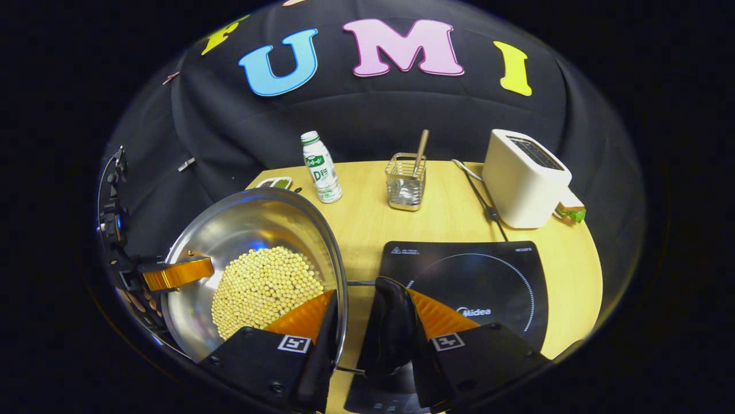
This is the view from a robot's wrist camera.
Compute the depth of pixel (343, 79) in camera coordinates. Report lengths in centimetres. 48 cm
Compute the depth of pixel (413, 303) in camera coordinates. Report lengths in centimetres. 11 cm
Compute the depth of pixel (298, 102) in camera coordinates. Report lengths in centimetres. 54 cm
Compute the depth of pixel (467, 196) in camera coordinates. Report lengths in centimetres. 42 cm
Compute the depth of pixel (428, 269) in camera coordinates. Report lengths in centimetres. 25 cm
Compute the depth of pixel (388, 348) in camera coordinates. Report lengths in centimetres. 7 cm
